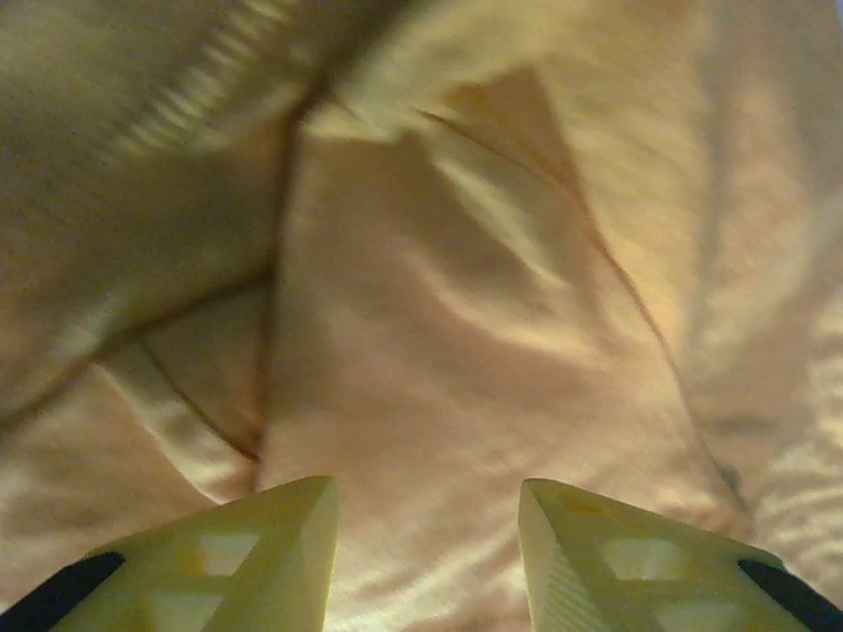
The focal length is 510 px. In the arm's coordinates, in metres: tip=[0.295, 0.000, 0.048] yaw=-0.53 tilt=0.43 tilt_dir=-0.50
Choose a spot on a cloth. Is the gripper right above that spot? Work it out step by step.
Cloth: at (435, 253)
Going straight down, the gripper lands at: (361, 389)
Offset right in the picture ≈ 0.019 m
Offset up in the picture ≈ 0.032 m
Picture right, in the arm's axes = (cos(yaw), sin(yaw)) = (cos(-0.53), sin(-0.53)) = (0.863, -0.506)
Picture up, in the arm's axes = (-sin(yaw), cos(yaw)) = (0.506, 0.863)
Move = offset right · picture right + offset up · picture up = 0.019 · (0.863, -0.506) + 0.032 · (0.506, 0.863) = (0.033, 0.018) m
Target = tip + move = (0.295, 0.000) + (0.033, 0.018) = (0.328, 0.018) m
Length of the move = √(0.033² + 0.018²) = 0.038 m
Lined up (within 0.02 m)? 0.038 ≥ 0.02, so no
